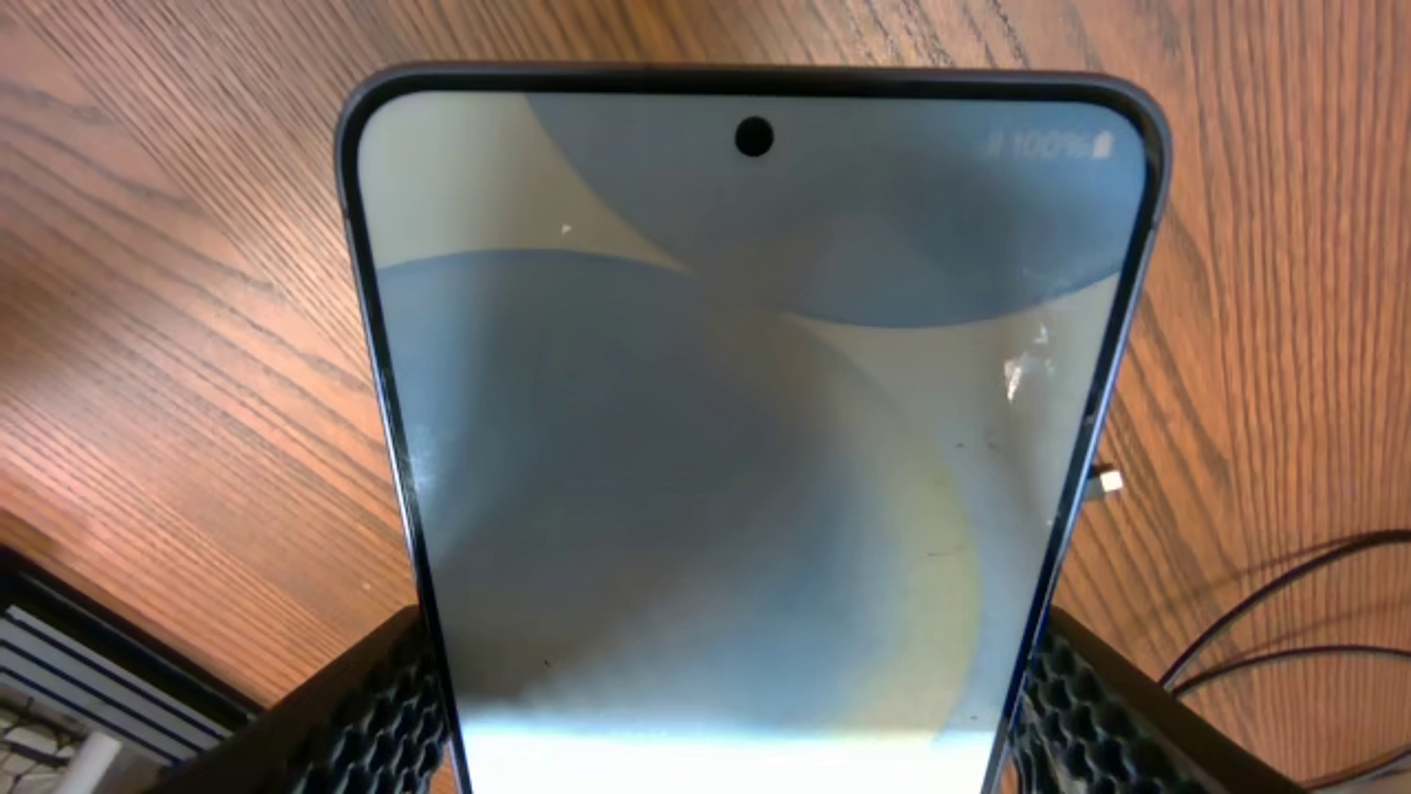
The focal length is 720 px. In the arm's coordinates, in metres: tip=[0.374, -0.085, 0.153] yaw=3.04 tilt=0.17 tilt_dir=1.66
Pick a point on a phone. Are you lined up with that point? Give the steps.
Phone: pixel (746, 287)
Spot straight below the gripper: (700, 651)
Error right in the image ≈ 0.005 m
Error up in the image ≈ 0.052 m
Image right, in the arm's axes = (cos(yaw), sin(yaw)) = (cos(3.04), sin(3.04)) = (-0.995, 0.101)
Image up, in the arm's axes = (-sin(yaw), cos(yaw)) = (-0.101, -0.995)
Move = error right × image right + error up × image up = 0.005 × (-0.995, 0.101) + 0.052 × (-0.101, -0.995) = (-0.010, -0.051) m
Goal = tip + move = (0.374, -0.085) + (-0.010, -0.051) = (0.364, -0.136) m
Distance to move = √((-0.010)² + (-0.051)²) = 0.052 m
Lined up (within 0.02 m)? 0.052 ≥ 0.02, so no
